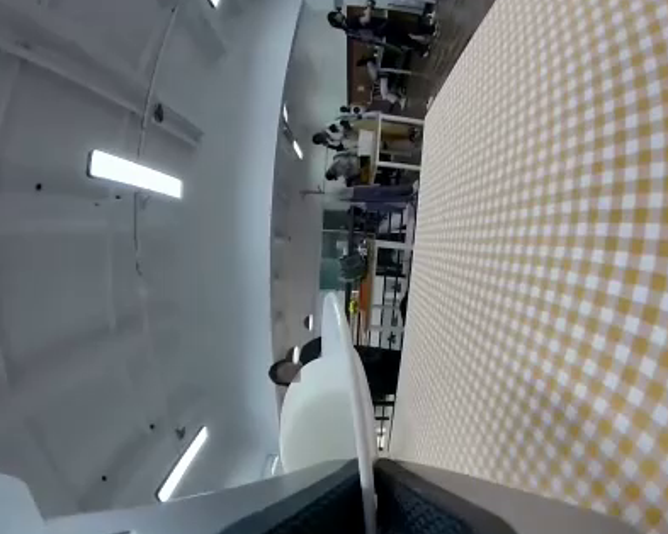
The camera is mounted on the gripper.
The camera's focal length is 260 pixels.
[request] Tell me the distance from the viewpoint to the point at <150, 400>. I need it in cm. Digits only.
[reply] 284
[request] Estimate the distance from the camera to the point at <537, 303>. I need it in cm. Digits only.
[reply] 20
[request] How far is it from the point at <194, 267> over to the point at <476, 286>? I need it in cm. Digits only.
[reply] 420
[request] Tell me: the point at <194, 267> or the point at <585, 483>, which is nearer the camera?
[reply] point at <585, 483>
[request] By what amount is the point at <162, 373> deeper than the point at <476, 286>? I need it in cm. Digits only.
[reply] 282
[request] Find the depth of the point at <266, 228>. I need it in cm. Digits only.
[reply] 380
